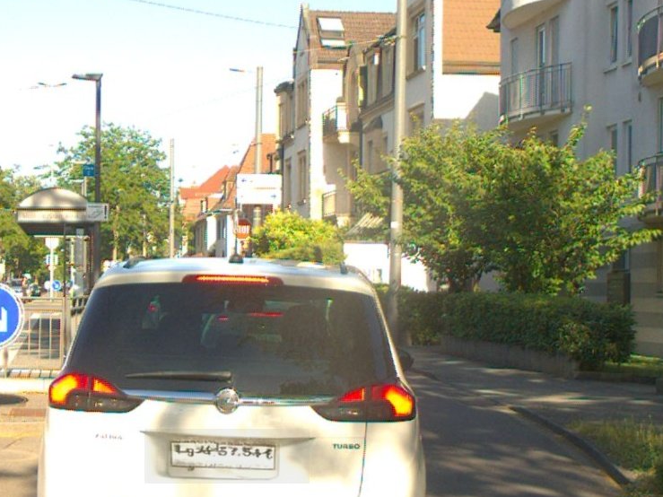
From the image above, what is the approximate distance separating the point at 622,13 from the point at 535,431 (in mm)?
20430

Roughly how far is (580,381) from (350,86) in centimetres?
4494

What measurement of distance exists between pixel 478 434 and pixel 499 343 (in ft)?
40.6

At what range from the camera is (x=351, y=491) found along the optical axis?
628cm

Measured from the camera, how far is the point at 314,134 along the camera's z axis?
67521mm

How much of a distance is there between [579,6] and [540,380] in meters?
14.9

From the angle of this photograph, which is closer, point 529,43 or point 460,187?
point 460,187

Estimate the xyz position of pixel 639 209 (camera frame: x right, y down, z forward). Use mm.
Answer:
(5821, -696, 28498)

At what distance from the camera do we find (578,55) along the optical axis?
36.1 m

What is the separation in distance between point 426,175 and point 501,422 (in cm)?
1963

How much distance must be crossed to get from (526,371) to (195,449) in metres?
19.3

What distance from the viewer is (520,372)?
25.1 m

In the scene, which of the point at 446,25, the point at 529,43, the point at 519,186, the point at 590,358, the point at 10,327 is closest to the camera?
the point at 10,327

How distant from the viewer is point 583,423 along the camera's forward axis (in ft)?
52.0

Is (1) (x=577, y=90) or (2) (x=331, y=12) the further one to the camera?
(2) (x=331, y=12)

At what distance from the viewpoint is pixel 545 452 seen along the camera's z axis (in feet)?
46.4

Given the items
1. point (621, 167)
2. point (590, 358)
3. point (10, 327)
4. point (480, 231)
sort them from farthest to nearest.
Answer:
point (621, 167) → point (480, 231) → point (590, 358) → point (10, 327)

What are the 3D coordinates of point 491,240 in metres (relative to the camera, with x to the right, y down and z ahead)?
(3.33, -0.14, 31.07)

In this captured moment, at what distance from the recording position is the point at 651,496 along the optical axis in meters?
11.3

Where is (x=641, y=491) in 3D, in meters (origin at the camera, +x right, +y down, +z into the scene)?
(2.36, 1.78, 11.41)

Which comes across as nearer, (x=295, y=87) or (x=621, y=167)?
(x=621, y=167)

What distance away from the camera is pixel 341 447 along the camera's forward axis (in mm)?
6262

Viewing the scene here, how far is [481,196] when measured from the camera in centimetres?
3074
